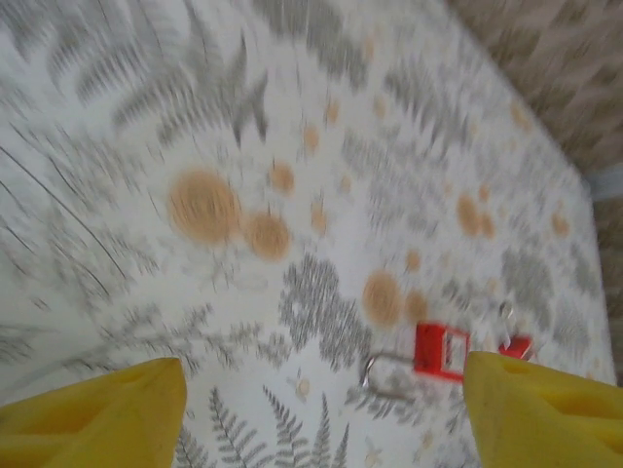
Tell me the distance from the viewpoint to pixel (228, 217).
approximately 8.2 inches
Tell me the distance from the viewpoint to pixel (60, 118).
approximately 6.5 inches
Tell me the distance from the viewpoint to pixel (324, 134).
approximately 10.8 inches
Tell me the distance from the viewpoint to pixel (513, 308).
approximately 16.7 inches
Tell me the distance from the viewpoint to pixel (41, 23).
approximately 6.6 inches
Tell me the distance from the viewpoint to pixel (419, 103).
approximately 14.7 inches
